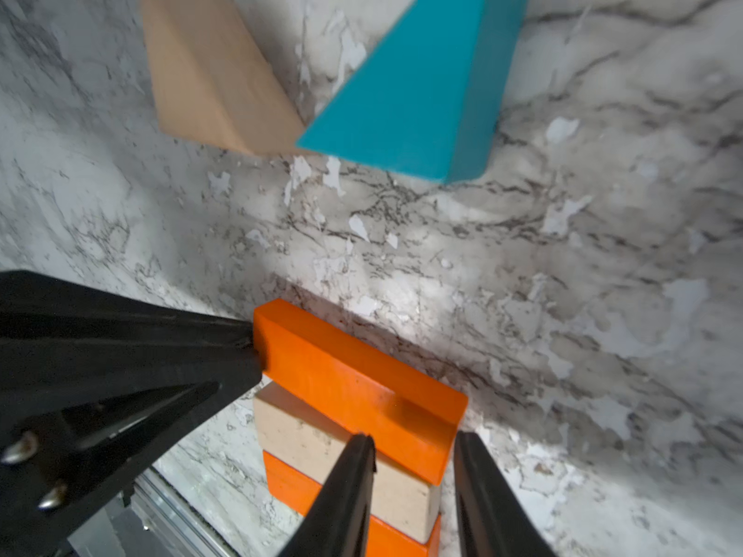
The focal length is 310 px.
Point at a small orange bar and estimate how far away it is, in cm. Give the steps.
Pixel: (373, 395)
Edges: (334, 421), (373, 348)
Apparent span = sqrt((373 - 334)^2 + (421 - 348)^2) = 83 px
True span ≈ 3.0 cm
Depth = focal length * true span / apparent span = 310 * 3.0 / 83 = 11.2 cm
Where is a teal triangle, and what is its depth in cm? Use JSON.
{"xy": [407, 119], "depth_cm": 6.1}
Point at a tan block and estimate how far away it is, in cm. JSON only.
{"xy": [299, 436], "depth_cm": 13.4}
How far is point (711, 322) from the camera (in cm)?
7.1
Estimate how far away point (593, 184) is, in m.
0.074
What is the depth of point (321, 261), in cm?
11.9
